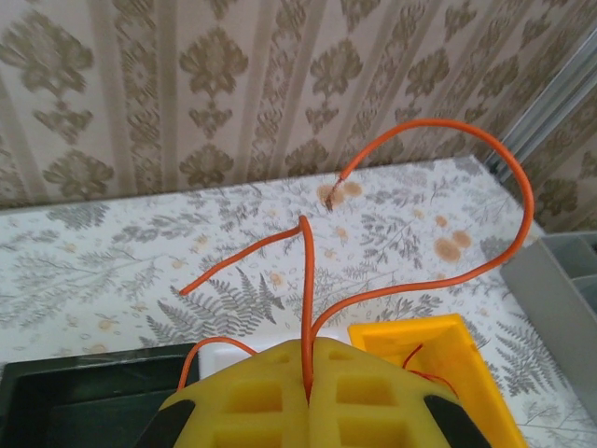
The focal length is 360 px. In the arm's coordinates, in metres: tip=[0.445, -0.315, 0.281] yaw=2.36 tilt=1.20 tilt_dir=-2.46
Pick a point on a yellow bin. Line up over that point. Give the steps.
Yellow bin: at (449, 355)
Going straight down, the gripper lands: below the picture
Error right in the picture: about 0.197 m
Error up in the picture: about 0.101 m
Picture right, in the arm's axes = (cos(yaw), sin(yaw)) = (cos(2.36), sin(2.36)) = (-0.710, 0.704)
Picture up, in the arm's axes = (-sin(yaw), cos(yaw)) = (-0.704, -0.710)
Move = error right * picture right + error up * picture up = 0.197 * (-0.710, 0.704) + 0.101 * (-0.704, -0.710) = (-0.211, 0.067) m
New position = tip + move = (0.445, -0.315) + (-0.211, 0.067) = (0.234, -0.248) m
Distance to move = sqrt((-0.211)^2 + 0.067^2) = 0.221 m
Lined up before moving (within 0.02 m)? 0.221 >= 0.02, so no
